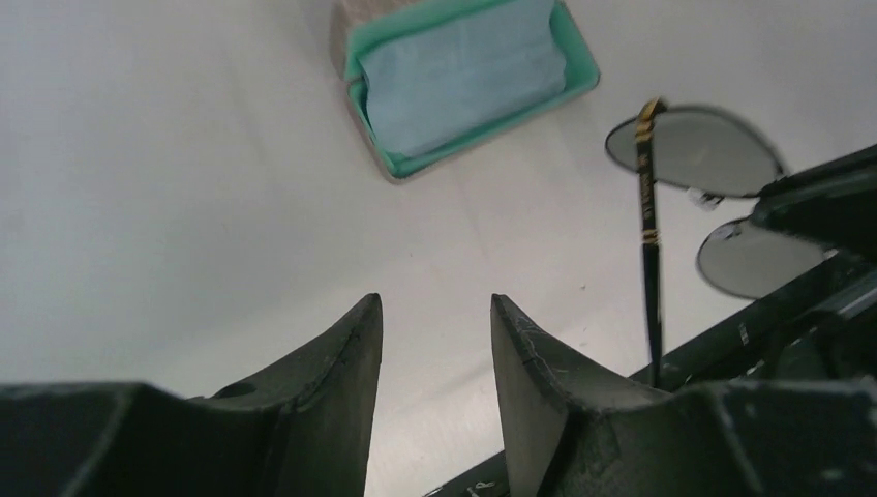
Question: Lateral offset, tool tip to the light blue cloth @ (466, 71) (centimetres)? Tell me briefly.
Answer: Around 1.9 cm right.

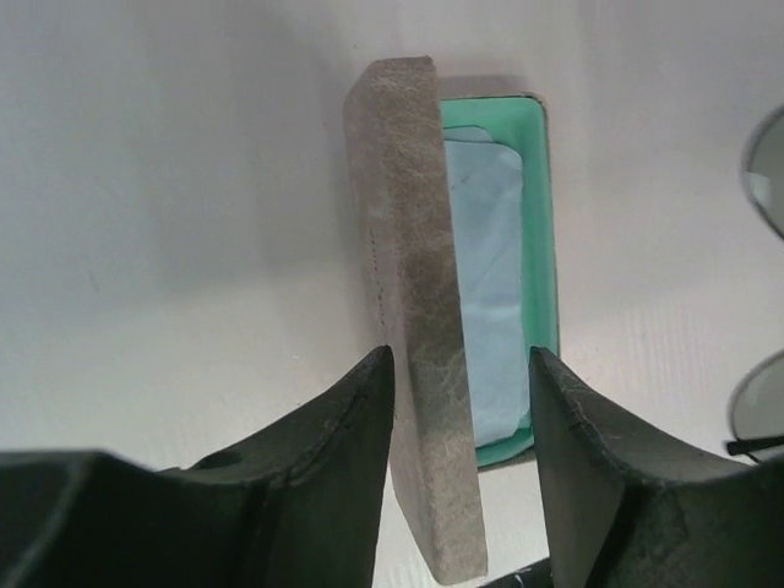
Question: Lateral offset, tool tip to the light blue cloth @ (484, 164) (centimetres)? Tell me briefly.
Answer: Around 1.0 cm right.

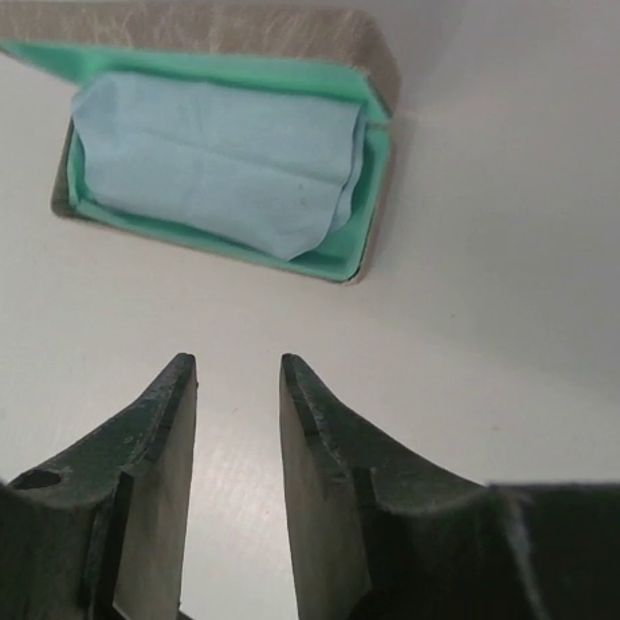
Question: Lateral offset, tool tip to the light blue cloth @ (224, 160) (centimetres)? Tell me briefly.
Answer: Around 0.6 cm left.

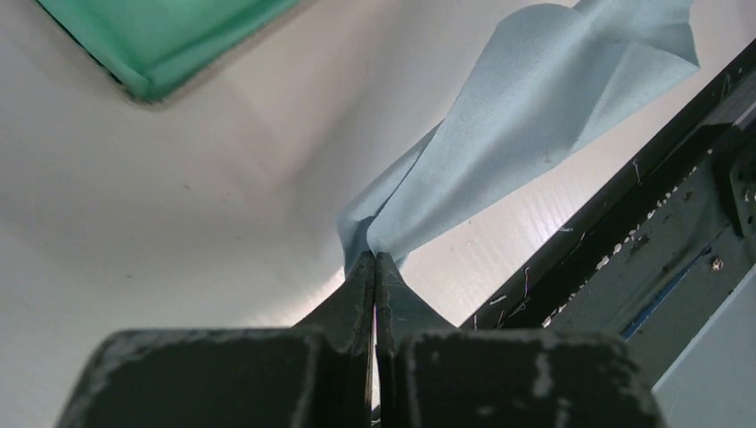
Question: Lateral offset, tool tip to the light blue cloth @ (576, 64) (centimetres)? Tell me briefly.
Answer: Around 7.4 cm right.

